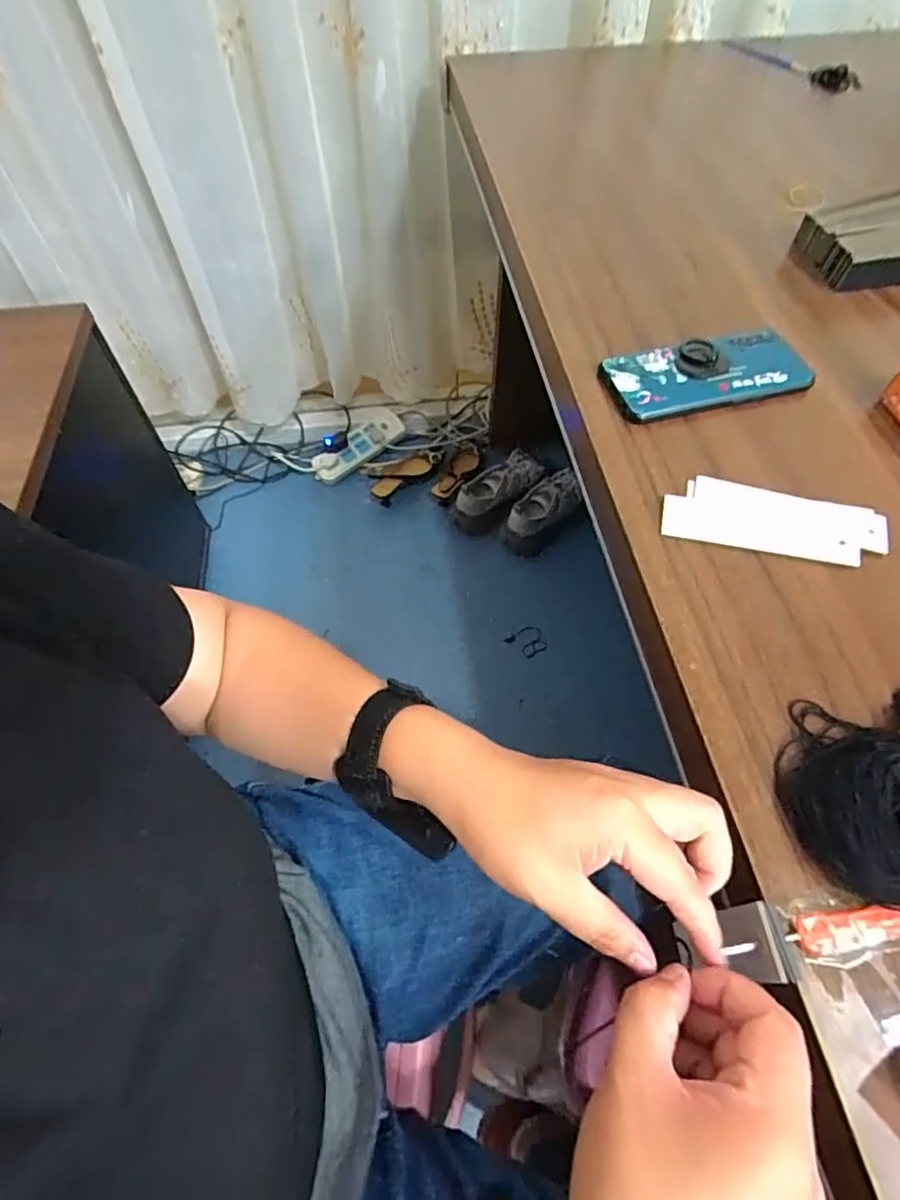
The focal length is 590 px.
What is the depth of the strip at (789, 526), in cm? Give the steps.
Edge pixels: (661, 503), (889, 543)
Physical size across the view ≈ 15.6 cm
Size in the image = √((889 − 661)² + (543 − 503)²) = 231 px
Distance from the camera = focal length × physical size / size in the image = 590 × 15.6 / 231 = 39.8 cm
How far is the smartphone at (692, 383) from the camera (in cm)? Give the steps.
Edge pixels: (610, 395), (800, 356)
Physical size across the view ≈ 15.6 cm
Size in the image = √((800 − 610)² + (395 − 356)²) = 194 px
Distance from the camera = focal length × physical size / size in the image = 590 × 15.6 / 194 = 47.4 cm
